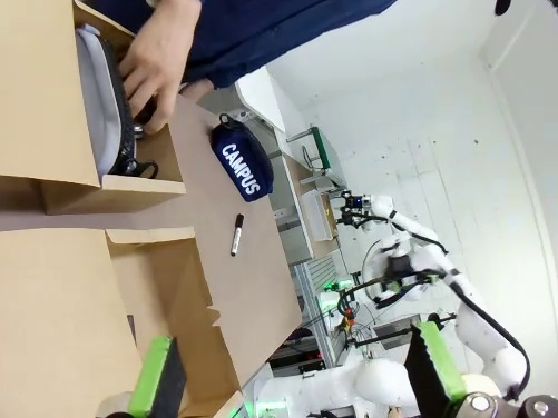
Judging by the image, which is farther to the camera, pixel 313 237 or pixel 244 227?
pixel 313 237

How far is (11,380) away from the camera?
0.186 meters

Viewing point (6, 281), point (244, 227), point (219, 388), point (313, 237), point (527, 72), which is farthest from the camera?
point (527, 72)

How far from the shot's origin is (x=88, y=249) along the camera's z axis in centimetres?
31.8

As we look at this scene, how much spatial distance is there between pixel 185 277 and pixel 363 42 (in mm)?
2978

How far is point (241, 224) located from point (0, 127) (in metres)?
0.693

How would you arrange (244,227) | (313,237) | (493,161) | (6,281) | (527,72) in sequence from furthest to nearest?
(493,161), (527,72), (313,237), (244,227), (6,281)

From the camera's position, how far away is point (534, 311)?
3200mm

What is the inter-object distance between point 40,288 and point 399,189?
3.583m

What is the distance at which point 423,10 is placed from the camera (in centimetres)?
270.4

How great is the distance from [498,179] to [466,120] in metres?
0.623

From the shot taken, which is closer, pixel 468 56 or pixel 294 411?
pixel 294 411

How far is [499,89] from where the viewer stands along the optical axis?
11.058ft

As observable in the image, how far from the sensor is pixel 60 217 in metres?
0.407

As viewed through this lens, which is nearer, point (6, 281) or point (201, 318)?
point (6, 281)

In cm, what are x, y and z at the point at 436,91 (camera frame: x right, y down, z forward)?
(147.6, -112.4, 352.3)

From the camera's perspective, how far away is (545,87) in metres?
2.664

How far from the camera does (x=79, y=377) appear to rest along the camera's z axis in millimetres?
246

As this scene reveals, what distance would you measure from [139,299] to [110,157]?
0.205m

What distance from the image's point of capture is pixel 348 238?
3.447 metres

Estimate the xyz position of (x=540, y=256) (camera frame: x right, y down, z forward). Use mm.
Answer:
(2444, 403, 3208)

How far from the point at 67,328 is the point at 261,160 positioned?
0.792 meters

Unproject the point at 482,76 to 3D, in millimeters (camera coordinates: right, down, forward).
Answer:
(1951, -1306, 3416)
